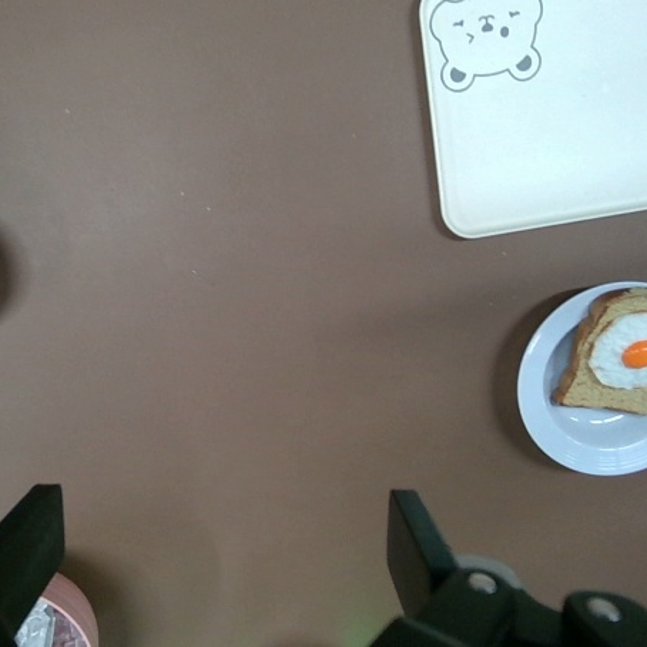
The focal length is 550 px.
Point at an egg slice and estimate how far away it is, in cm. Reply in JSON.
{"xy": [636, 354], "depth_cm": 57.3}
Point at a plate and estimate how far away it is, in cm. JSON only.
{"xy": [592, 441], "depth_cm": 62.1}
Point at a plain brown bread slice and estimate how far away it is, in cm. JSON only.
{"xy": [579, 389], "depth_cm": 58.8}
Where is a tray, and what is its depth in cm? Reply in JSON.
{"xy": [569, 73], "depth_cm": 57.5}
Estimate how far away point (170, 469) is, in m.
0.65
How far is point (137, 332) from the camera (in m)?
0.63
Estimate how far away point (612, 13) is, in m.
0.56
